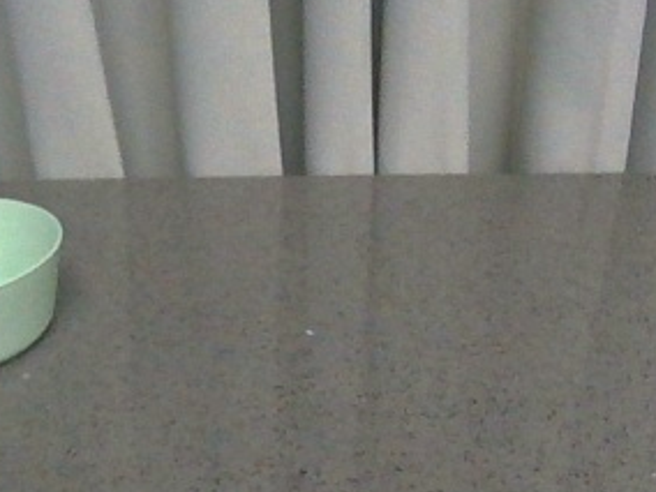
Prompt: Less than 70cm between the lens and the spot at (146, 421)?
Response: Yes.

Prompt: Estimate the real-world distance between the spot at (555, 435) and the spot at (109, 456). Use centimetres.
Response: Approx. 18.0cm.

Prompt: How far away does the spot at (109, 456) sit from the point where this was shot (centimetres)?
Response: Approx. 35.8cm.

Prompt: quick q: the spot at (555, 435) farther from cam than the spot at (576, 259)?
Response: No.

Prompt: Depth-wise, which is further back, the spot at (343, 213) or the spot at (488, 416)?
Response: The spot at (343, 213).

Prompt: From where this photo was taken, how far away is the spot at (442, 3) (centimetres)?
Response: Approx. 60.5cm.

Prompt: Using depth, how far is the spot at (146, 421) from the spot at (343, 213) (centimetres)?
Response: Approx. 23.5cm.

